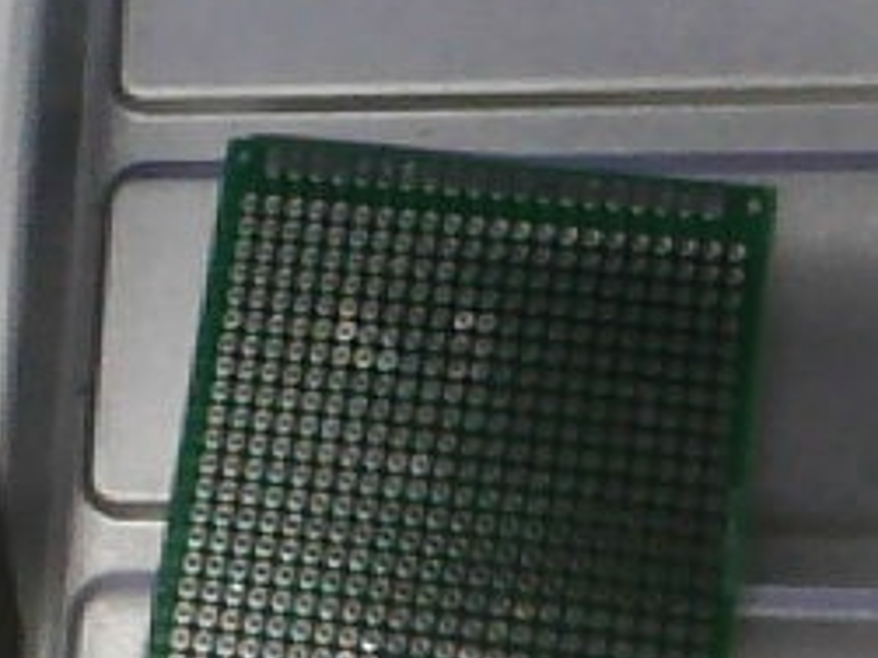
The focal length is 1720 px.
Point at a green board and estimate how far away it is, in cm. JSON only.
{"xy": [445, 582], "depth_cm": 17.8}
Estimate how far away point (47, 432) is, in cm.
18.8
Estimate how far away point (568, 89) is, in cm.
18.8
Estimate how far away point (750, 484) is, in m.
0.175
